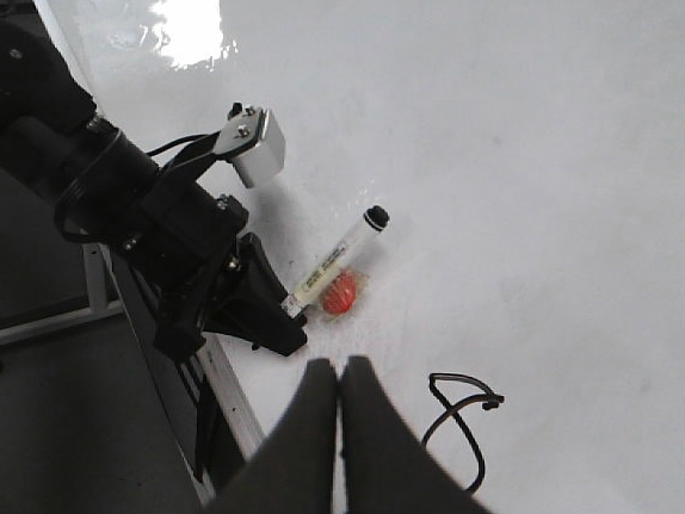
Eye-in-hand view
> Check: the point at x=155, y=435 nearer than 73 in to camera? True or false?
True.
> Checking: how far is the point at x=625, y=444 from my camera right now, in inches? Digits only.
11.3
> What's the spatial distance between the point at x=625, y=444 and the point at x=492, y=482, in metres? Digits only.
0.070
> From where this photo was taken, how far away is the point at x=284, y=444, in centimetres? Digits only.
8.1
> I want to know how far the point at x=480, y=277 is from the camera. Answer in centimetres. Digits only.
34.8
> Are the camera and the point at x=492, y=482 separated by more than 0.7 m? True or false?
False.
